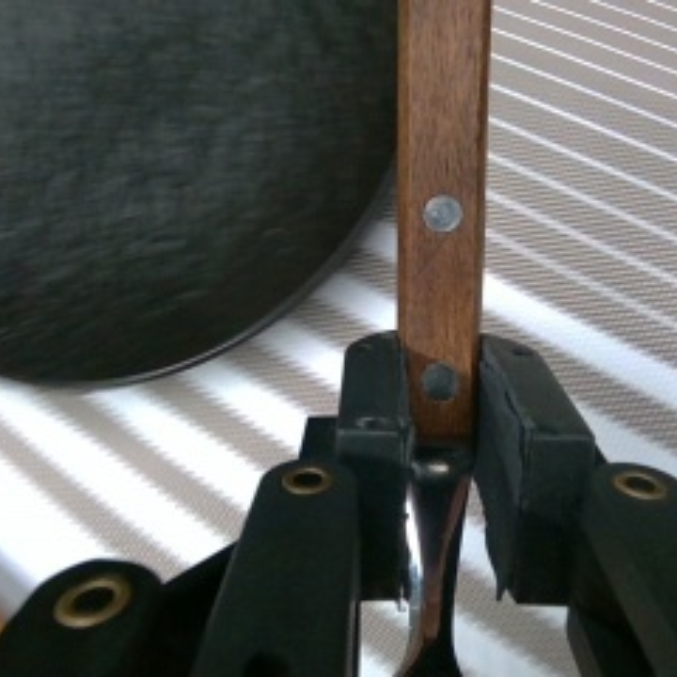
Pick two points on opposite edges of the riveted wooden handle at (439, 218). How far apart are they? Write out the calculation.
True size: about 1.2 cm
Endpoints: (397, 218), (485, 220)
Apparent size = sqrt((485 - 397)^2 + (220 - 218)^2) = 88 px
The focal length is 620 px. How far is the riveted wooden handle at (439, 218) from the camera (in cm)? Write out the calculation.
Depth = focal length * true size / apparent size = 620 * 1.2 / 88 = 8.5 cm
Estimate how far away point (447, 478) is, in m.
0.085
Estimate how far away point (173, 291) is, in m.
0.197
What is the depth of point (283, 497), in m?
0.064
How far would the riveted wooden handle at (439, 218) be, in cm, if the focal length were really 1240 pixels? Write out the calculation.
Depth = focal length * true size / apparent size = 1240 * 1.2 / 88 = 16.9 cm
